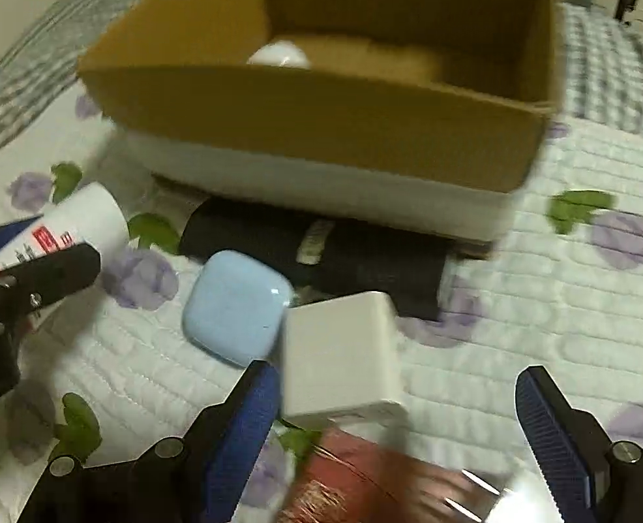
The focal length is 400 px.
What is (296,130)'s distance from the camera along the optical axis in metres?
0.150

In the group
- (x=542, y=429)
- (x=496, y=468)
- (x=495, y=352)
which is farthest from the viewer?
(x=495, y=352)

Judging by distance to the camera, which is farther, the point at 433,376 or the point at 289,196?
the point at 289,196

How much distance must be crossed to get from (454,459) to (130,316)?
0.573ft

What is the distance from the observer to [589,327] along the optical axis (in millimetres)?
155

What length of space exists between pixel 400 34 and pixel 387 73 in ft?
0.152

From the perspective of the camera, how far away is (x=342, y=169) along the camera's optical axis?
0.535 feet

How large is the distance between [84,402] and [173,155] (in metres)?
0.134

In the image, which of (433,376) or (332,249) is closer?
(433,376)

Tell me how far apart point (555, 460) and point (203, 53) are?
0.959ft

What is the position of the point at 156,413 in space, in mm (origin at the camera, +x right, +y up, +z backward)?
(-82, -71, -172)

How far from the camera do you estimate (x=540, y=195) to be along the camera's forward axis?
0.674 feet

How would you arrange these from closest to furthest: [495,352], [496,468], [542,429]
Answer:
[542,429] < [496,468] < [495,352]

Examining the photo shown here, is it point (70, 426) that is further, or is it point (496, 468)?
point (70, 426)

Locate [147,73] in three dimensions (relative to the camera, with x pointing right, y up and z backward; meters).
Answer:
(-0.077, 0.077, -0.146)

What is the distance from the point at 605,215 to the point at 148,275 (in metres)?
0.262

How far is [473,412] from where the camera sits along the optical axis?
0.150 metres

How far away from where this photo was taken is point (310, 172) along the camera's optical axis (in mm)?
171

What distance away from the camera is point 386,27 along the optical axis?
278 millimetres

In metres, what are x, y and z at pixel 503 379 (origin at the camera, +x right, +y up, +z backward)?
(0.076, -0.051, -0.154)

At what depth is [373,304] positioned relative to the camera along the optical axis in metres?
0.168

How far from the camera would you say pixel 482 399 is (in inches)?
5.96

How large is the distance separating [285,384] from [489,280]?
0.109 meters
